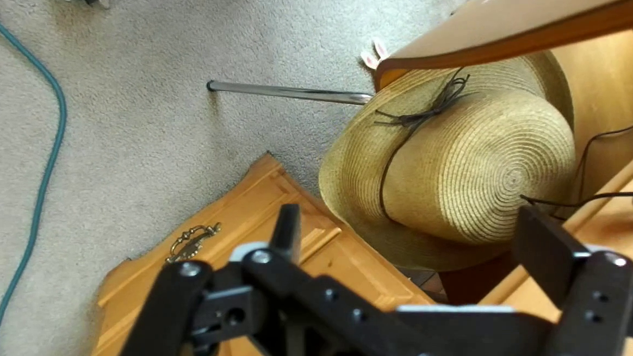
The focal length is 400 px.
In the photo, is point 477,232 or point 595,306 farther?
point 477,232

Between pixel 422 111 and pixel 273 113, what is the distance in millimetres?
397

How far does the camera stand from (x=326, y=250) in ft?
1.359

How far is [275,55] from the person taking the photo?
767 millimetres

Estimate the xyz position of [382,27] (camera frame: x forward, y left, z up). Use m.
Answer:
(0.819, -0.136, 0.311)

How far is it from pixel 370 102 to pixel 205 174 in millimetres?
449

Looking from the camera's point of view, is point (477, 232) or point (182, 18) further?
point (182, 18)

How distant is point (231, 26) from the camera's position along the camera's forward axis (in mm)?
731

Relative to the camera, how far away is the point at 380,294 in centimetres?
31.4

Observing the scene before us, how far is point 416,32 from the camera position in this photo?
0.845 metres

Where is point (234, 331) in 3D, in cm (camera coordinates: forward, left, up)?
(11.6, 2.3, -4.4)

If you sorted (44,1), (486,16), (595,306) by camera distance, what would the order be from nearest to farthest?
(595,306), (486,16), (44,1)

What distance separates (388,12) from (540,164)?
1.797 feet

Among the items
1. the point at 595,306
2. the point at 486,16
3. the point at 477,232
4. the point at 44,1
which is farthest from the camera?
the point at 44,1

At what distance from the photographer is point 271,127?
797 mm

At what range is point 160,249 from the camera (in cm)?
69.7

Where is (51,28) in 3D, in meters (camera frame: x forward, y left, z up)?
(0.648, 0.419, 0.238)

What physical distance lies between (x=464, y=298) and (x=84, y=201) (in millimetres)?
643

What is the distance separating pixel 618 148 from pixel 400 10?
482mm

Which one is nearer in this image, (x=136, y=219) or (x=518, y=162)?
(x=518, y=162)

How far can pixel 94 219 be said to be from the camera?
0.730 meters

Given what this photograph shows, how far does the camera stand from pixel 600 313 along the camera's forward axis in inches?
3.31

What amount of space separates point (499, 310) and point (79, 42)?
757mm
